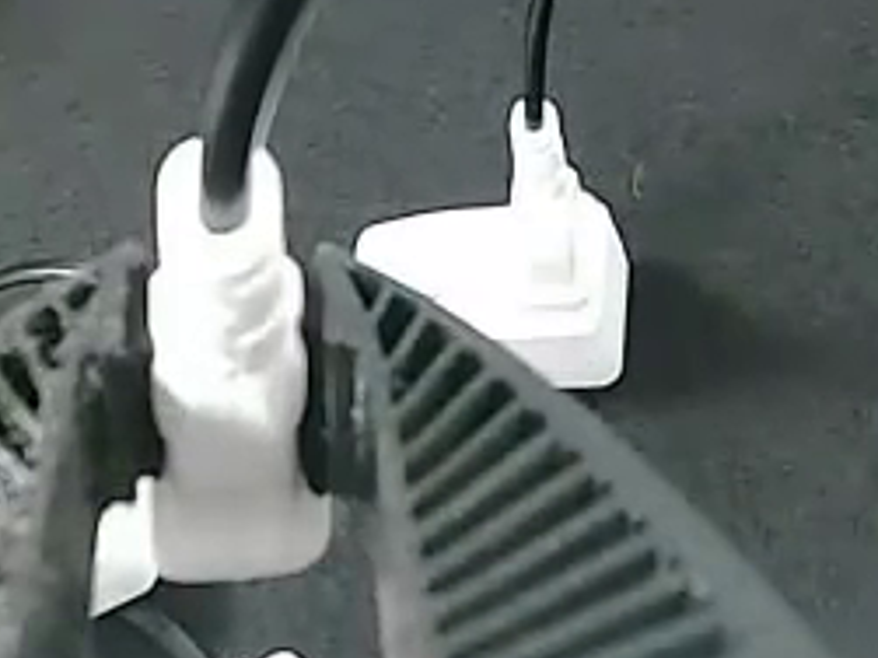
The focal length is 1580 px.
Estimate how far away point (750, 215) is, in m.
0.29
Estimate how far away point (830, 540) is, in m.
0.24
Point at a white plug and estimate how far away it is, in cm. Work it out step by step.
Location: (529, 271)
Edge pixels: (477, 207), (618, 376)
Size in pixels = sqrt((618 - 477)**2 + (376 - 207)**2) = 220 px
Real size ~ 3.8 cm
Depth = focal length * real size / size in pixels = 1580 * 3.8 / 220 = 27.3 cm
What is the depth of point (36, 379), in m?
0.12
